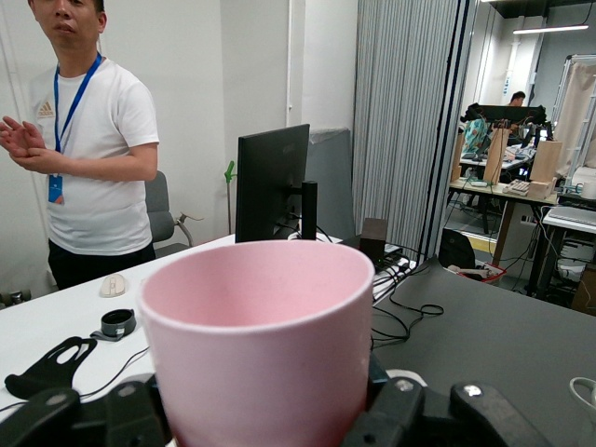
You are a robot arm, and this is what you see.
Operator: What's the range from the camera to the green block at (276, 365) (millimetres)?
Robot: Green block not found.
Operator: Is the gap between the camera and the pink cup at (257, 348) smaller than 60 millimeters? Return a boolean.
Robot: False
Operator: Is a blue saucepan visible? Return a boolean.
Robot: False
